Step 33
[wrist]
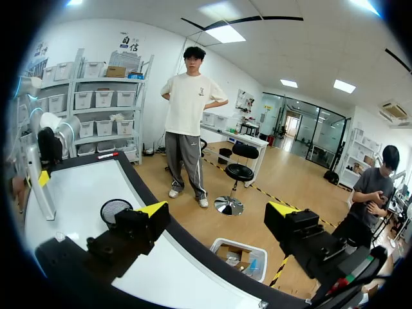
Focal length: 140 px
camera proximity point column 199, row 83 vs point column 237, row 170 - Point column 199, row 83.
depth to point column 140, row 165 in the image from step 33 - 2.07 meters.
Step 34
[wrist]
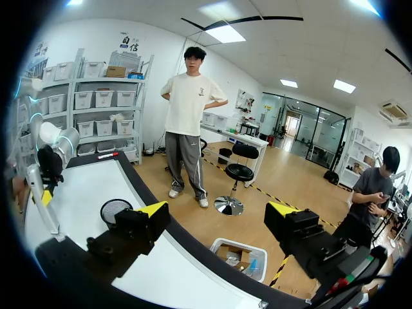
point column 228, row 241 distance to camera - 0.83 meters.
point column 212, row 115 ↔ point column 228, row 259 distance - 2.16 meters.
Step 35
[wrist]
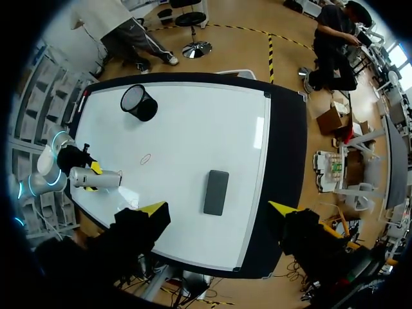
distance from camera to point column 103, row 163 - 0.39 meters.
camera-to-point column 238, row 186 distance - 0.35 meters.
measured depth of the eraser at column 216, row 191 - 0.32 meters.
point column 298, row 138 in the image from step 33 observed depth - 5.12 meters.
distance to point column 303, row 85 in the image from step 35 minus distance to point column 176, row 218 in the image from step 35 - 0.84 meters.
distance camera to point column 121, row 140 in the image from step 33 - 1.85 meters.
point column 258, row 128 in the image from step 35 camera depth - 0.37 meters.
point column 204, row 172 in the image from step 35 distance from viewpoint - 0.36 meters.
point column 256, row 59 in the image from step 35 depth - 1.26 meters.
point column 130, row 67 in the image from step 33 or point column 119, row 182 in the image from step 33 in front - Point column 119, row 182 in the image from step 33.
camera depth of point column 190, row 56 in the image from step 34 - 1.00 meters.
